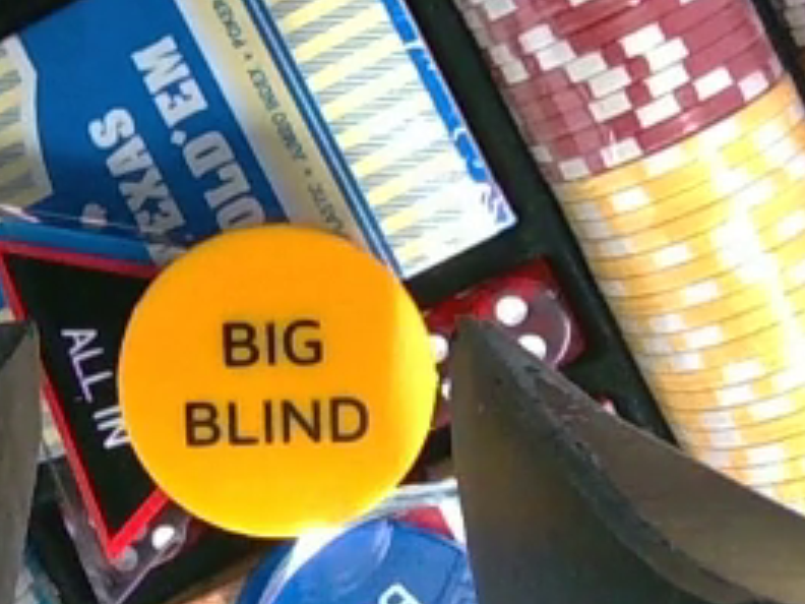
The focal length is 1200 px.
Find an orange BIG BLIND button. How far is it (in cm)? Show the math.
Pixel: (279, 388)
Endpoints: (277, 224), (277, 538)
Span in the image = 538 − 224 = 314 px
True span ≈ 4.9 cm
Distance = focal length × true span / span in the image = 1200 × 4.9 / 314 = 18.7 cm
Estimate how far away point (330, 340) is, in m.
0.180
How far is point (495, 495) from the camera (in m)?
0.121
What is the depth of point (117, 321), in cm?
18.9
